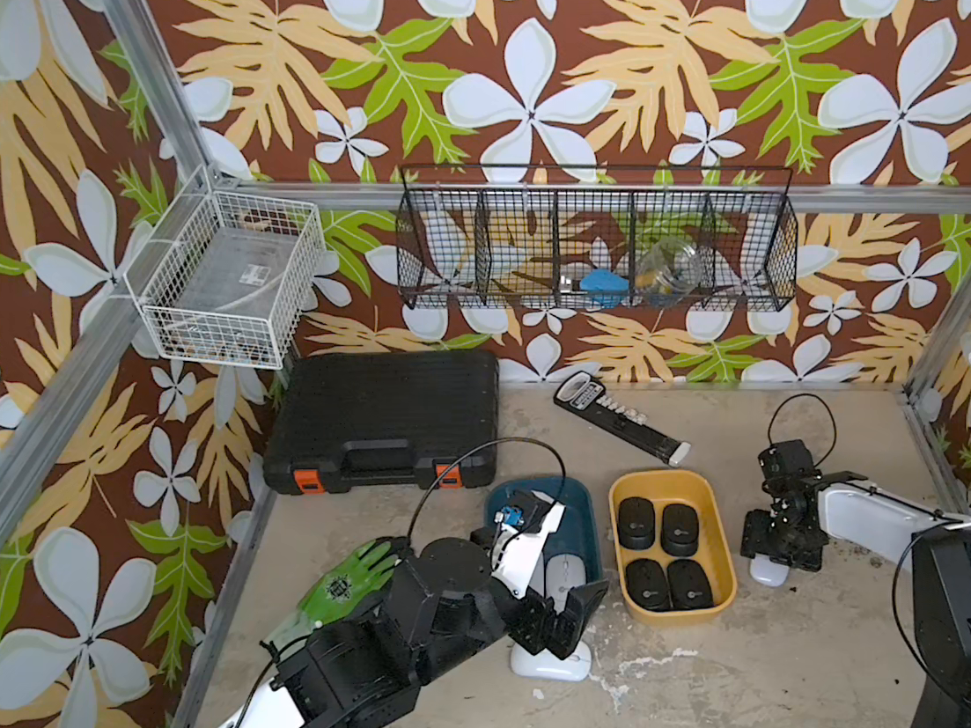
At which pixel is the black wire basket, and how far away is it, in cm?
(482, 237), 97.8 cm
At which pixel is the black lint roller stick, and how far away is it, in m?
(579, 391), 1.209 m
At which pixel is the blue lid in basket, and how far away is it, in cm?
(605, 288), 95.6 cm
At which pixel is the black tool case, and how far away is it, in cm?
(343, 417), 108.0 cm
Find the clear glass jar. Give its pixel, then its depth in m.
(666, 262), 1.004 m
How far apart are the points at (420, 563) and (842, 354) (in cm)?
99.5
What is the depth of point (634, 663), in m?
0.90
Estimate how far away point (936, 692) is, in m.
0.57
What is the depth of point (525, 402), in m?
1.21
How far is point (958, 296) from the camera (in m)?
1.10
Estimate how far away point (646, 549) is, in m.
0.99
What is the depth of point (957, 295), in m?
1.10
